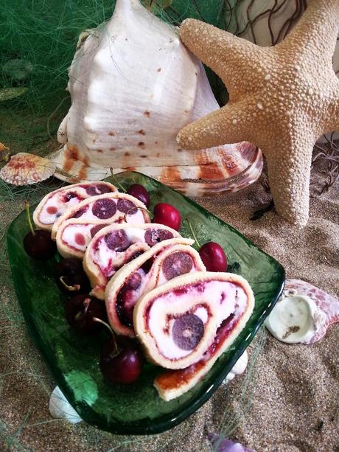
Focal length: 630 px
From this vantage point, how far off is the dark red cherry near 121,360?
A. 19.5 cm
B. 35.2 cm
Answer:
B. 35.2 cm
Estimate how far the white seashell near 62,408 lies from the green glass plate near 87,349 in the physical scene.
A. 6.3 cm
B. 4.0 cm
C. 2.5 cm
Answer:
B. 4.0 cm
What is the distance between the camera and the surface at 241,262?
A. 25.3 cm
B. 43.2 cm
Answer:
B. 43.2 cm
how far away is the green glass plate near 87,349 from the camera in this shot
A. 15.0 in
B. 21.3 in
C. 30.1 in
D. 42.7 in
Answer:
A. 15.0 in
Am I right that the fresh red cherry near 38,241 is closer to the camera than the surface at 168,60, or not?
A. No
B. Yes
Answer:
B. Yes
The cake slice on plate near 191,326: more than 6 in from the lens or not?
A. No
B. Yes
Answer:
B. Yes
